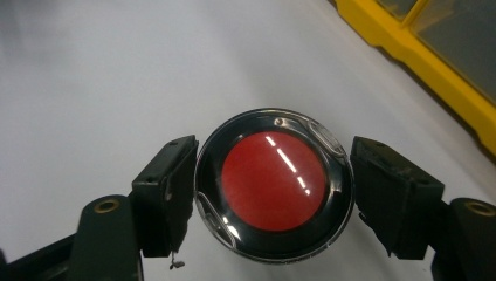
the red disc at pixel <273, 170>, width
My estimate is 33 mm.

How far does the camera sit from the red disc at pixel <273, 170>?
The depth is 84 mm.

